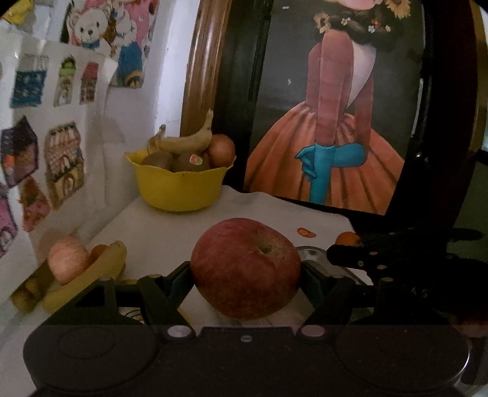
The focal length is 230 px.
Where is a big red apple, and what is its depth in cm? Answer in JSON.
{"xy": [245, 267], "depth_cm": 11.8}
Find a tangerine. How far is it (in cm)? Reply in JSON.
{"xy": [348, 238], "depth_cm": 19.2}
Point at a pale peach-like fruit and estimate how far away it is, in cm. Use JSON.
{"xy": [67, 260], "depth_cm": 19.0}
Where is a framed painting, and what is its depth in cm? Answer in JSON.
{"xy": [335, 107], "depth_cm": 67.1}
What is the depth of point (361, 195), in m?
0.802
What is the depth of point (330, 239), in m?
0.437
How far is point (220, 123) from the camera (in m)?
0.722
